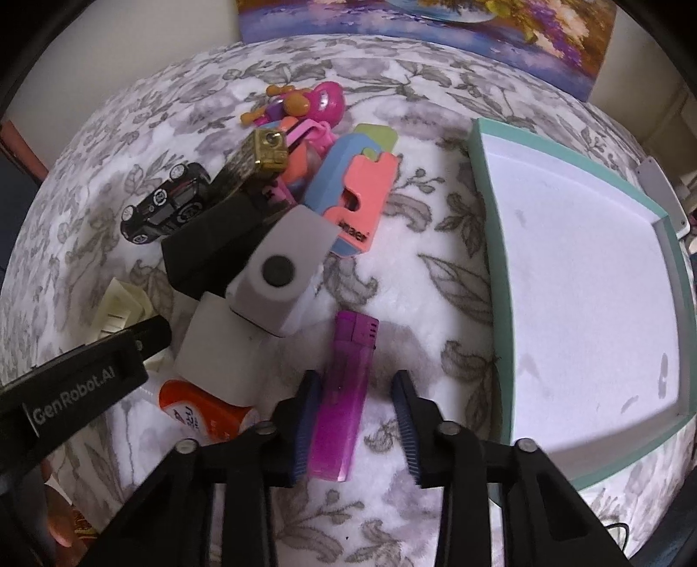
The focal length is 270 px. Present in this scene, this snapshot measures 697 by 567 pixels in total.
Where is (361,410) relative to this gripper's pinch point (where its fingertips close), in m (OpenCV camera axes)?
(0.003, 0.010, -0.013)

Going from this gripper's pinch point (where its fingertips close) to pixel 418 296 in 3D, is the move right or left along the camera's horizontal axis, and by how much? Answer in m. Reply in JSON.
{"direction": "right", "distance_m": 0.033}

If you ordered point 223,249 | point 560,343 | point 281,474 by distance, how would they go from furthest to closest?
point 560,343 → point 223,249 → point 281,474

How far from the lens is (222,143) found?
17.3 cm

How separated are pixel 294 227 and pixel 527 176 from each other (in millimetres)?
184

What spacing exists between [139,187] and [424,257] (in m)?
0.250

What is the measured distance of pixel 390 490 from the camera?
0.110 metres

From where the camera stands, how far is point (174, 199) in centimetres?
12.8

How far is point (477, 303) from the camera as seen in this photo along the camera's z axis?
13.4cm

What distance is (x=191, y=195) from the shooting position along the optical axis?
0.133 meters

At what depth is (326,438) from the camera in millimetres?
108

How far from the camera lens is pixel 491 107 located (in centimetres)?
18.2

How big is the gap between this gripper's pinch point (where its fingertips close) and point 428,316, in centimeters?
4.9

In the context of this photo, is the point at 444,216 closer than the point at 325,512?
No

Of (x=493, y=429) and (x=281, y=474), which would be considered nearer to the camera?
(x=281, y=474)

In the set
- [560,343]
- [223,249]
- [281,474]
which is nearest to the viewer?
[281,474]

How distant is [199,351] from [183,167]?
0.116 m

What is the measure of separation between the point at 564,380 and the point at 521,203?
0.119 meters

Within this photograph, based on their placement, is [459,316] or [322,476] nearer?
[322,476]

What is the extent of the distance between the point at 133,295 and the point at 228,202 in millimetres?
79

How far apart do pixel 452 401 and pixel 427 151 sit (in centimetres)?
16.3

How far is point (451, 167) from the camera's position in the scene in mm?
159

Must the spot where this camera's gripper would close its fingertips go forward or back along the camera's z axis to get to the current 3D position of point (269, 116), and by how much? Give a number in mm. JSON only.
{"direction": "forward", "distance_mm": 30}

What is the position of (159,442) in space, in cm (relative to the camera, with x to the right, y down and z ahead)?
(-11.6, 8.1, 11.4)

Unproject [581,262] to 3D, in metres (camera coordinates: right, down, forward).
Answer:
(0.161, -0.031, 0.136)

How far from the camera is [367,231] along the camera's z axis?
12.7 centimetres

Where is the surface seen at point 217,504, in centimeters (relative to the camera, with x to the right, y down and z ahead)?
(-7.7, 11.1, 10.6)
